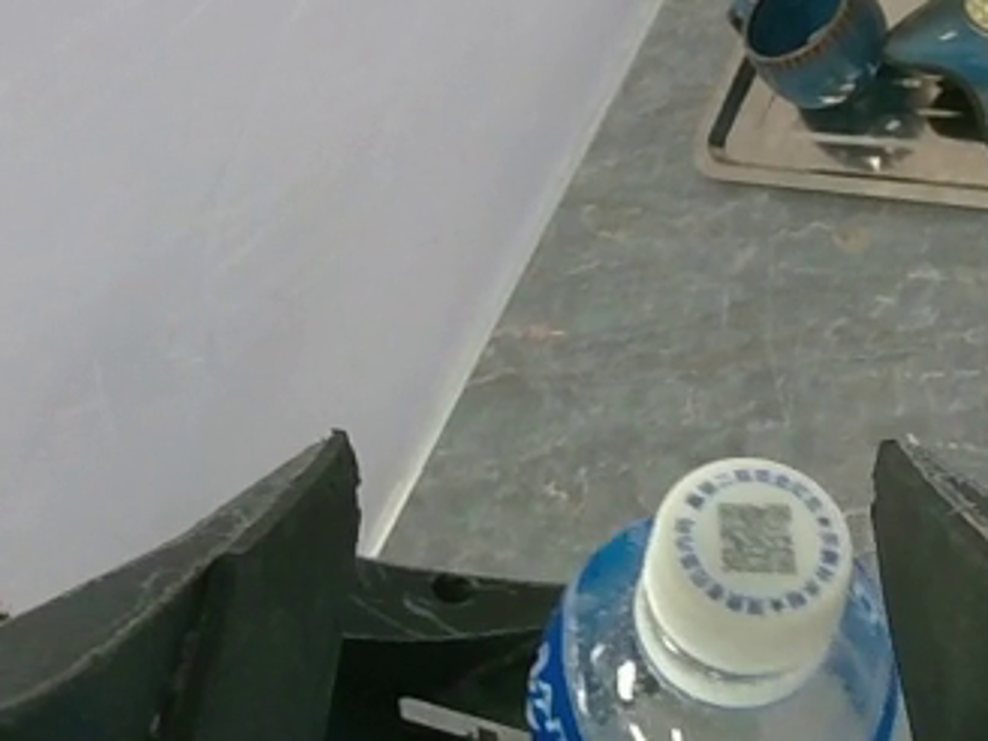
> If this photo were cropped to just its right half, would most of the printed code survive the crop?
yes
> For someone looking through this camera's viewfinder, is the printed code on their right or left?
right
> After flipping this image so left swaps with right, is the blue-labelled bottle at <712, 685> on the left or right?
left
